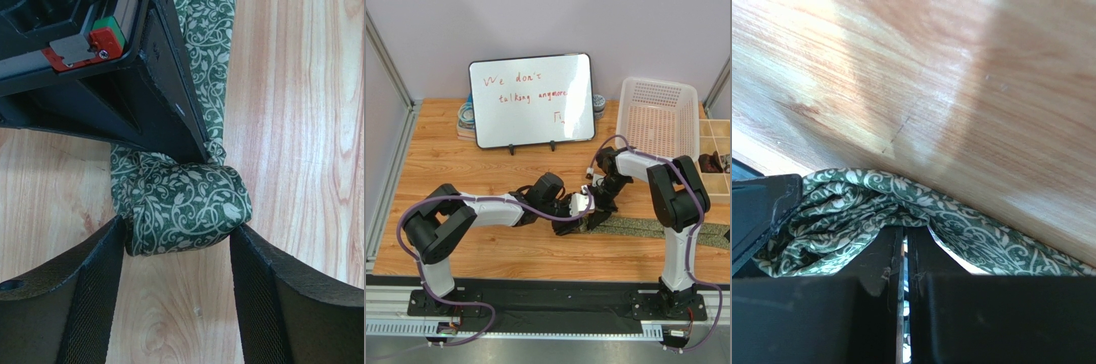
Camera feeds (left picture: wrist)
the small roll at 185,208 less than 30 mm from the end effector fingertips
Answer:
yes
